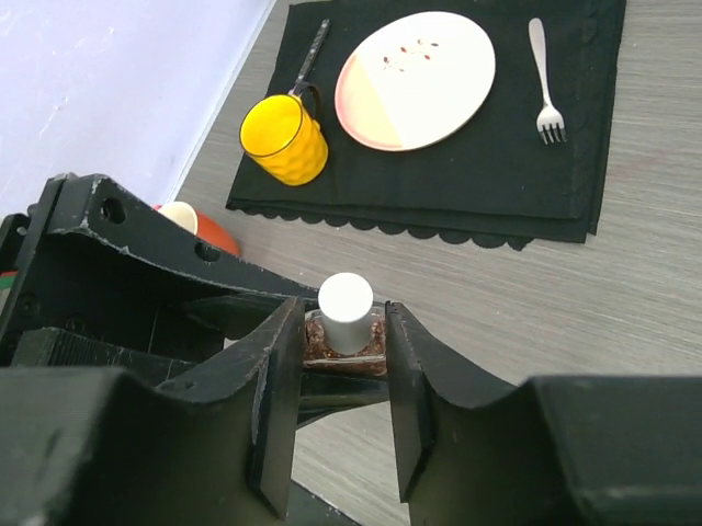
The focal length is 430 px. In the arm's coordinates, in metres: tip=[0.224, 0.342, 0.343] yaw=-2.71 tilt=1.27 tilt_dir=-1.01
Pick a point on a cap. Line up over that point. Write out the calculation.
Cap: at (347, 301)
Where the gripper would land: (476, 390)
Gap right in the picture ≈ 0.012 m (as if seen from straight overhead; perspective puts the point's pixel left of the landing spot)
Gap up in the picture ≈ -0.005 m (as if seen from straight overhead; perspective puts the point's pixel above the landing spot)
Picture right, in the arm's axes = (cos(yaw), sin(yaw)) = (cos(-2.71), sin(-2.71)) = (-0.908, -0.418)
Picture up, in the arm's axes = (-sin(yaw), cos(yaw)) = (0.418, -0.908)
Move = gap right · picture right + gap up · picture up = 0.012 · (-0.908, -0.418) + (-0.005) · (0.418, -0.908) = (-0.013, 0.000) m
Goal = tip + move = (0.224, 0.342) + (-0.013, 0.000) = (0.211, 0.342) m
Length of the move = √((-0.013)² + 0.000²) = 0.013 m
Lined up before moving (within 0.02 m)? 0.013 < 0.02, so yes
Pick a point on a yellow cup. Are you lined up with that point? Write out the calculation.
Yellow cup: at (285, 139)
Where the gripper would land: (476, 390)
Gap right in the picture ≈ -0.184 m
Gap up in the picture ≈ 0.289 m
Picture right, in the arm's axes = (cos(yaw), sin(yaw)) = (cos(-2.71), sin(-2.71)) = (-0.908, -0.418)
Picture up, in the arm's axes = (-sin(yaw), cos(yaw)) = (0.418, -0.908)
Move = gap right · picture right + gap up · picture up = -0.184 · (-0.908, -0.418) + 0.289 · (0.418, -0.908) = (0.288, -0.185) m
Goal = tip + move = (0.224, 0.342) + (0.288, -0.185) = (0.512, 0.157) m
Length of the move = √(0.288² + (-0.185)²) = 0.342 m
Lined up (within 0.02 m)? 0.342 ≥ 0.02, so no
